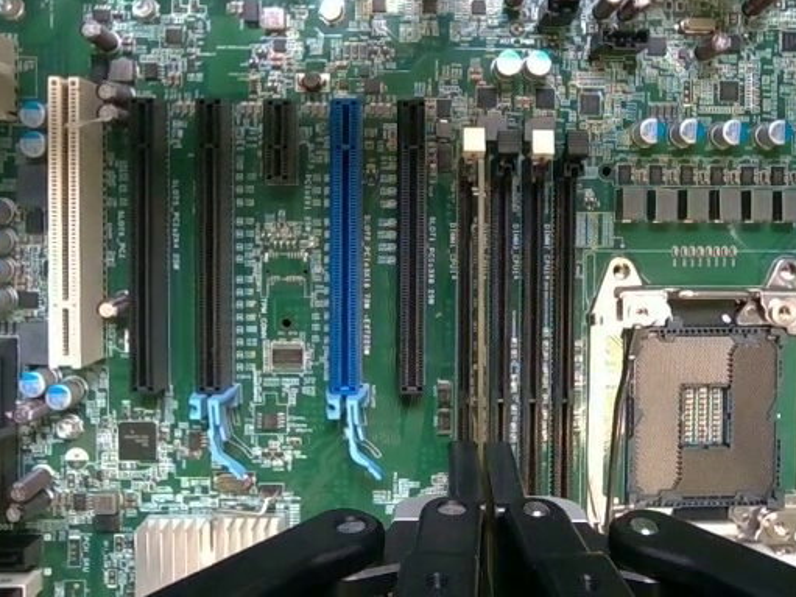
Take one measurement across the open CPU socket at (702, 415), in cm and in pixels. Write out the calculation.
True size ≈ 7.4 cm
Opposite edges: (700, 515), (705, 289)
Size in the image = √((705 − 700)² + (515 − 289)²) = 226 px
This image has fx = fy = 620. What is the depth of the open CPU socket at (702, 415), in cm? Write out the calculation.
Distance from the camera = focal length × true size ÷ size in the image = 620 × 7.4 ÷ 226 = 20.3 cm
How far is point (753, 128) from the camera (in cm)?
20.0
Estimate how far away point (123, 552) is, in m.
0.195
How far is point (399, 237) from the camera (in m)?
0.195
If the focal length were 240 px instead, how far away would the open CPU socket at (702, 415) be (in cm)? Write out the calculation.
Distance from the camera = focal length × true size ÷ size in the image = 240 × 7.4 ÷ 226 = 7.9 cm
